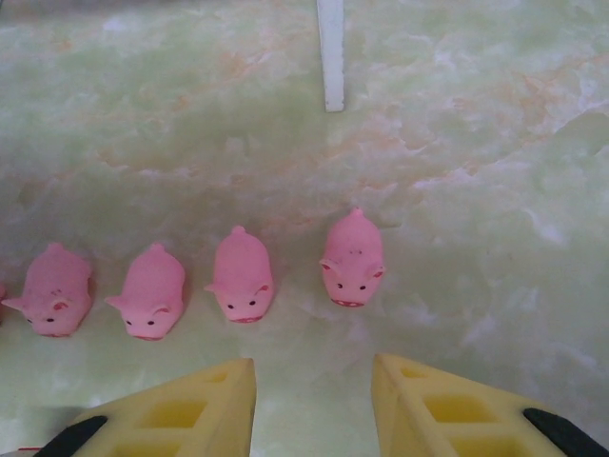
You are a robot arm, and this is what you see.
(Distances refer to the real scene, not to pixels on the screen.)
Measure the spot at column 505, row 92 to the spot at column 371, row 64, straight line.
92 millimetres
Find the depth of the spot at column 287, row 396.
190 millimetres
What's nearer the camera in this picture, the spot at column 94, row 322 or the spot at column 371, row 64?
The spot at column 94, row 322
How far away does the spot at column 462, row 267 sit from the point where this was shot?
206 millimetres
